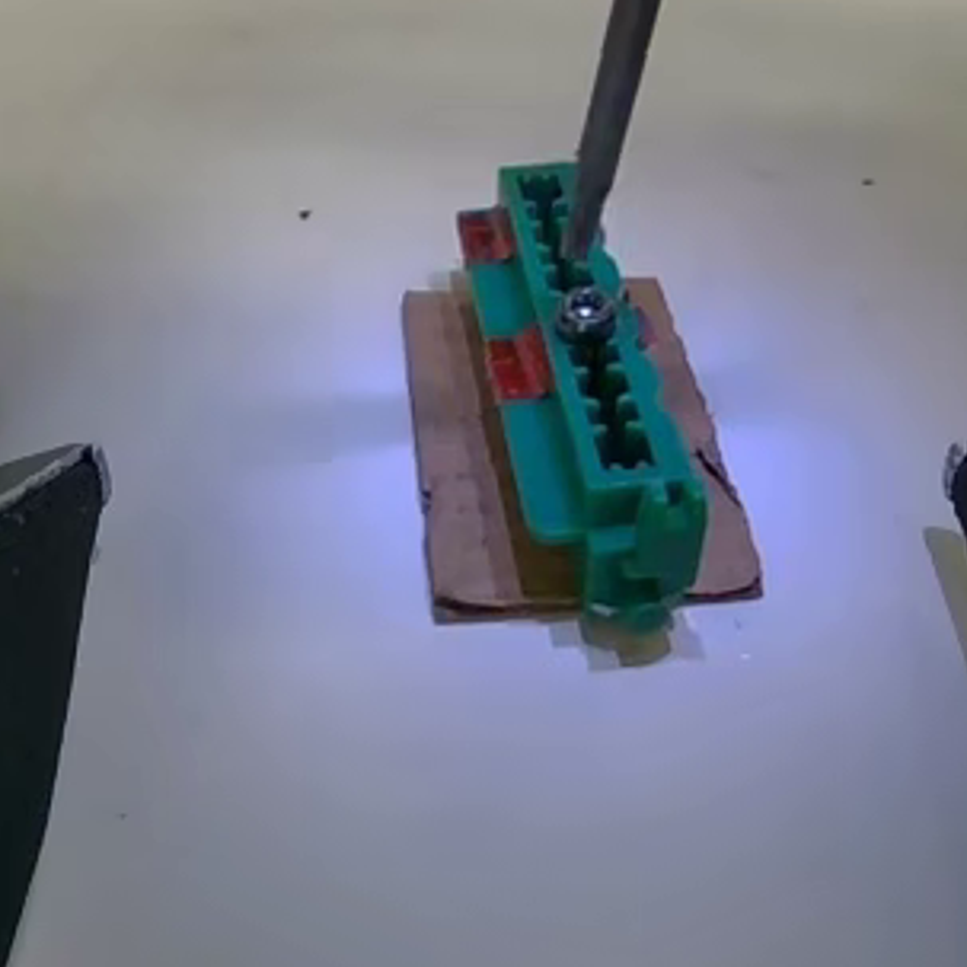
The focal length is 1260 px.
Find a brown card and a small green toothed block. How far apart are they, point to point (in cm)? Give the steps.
Brown card: at (486, 569), depth ≈ 10.6 cm
Small green toothed block: at (607, 477), depth ≈ 9.5 cm
Offset in the image plane ≈ 1.2 cm
Depth offset = 10.6 - 9.5 = 1.1 cm
Total distance = √(offset in the image plane² + depth offset²) = √(1.2² + 1.1²) = 1.6 cm
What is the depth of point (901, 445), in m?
0.12
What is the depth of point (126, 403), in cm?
12.2
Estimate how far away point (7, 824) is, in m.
0.08
